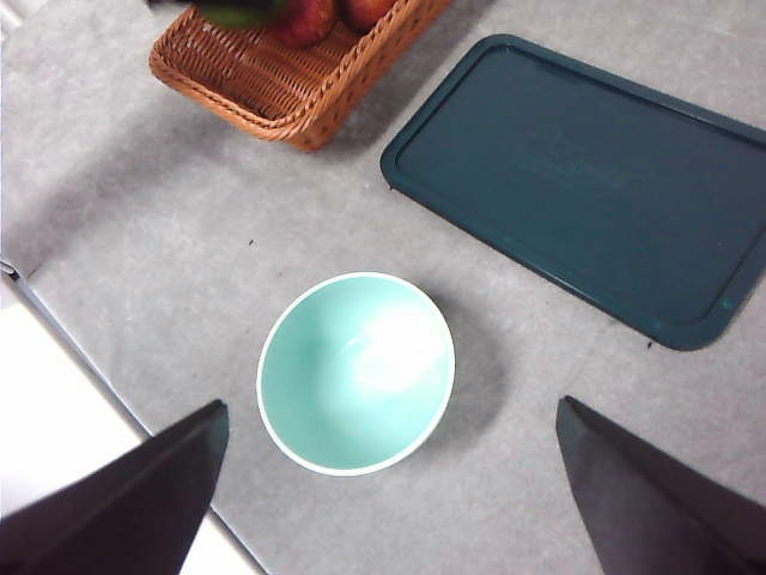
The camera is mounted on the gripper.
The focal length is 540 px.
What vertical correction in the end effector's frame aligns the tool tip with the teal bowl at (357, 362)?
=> 11.3 cm down
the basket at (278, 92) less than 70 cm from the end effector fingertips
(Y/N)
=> Y
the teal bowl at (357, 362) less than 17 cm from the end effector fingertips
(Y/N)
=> N
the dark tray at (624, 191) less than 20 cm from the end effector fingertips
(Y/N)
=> N
